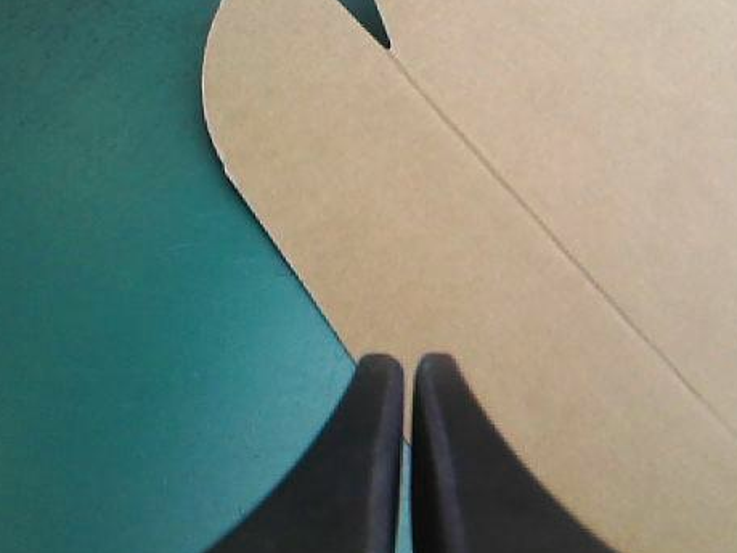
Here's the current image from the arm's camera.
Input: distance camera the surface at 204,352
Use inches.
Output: 13.5 inches
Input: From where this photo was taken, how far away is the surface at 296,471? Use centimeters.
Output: 8.8 centimeters
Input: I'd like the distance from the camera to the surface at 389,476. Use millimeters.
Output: 89 millimeters
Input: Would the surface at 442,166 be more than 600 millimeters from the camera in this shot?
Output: no
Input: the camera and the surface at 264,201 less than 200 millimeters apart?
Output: no
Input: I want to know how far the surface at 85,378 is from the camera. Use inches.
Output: 13.3 inches
